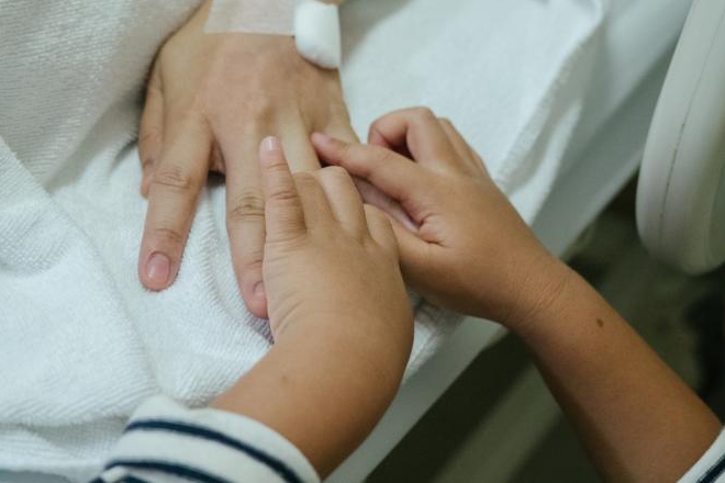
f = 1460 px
the medical tape @ (280, 21) distance to camera - 698mm
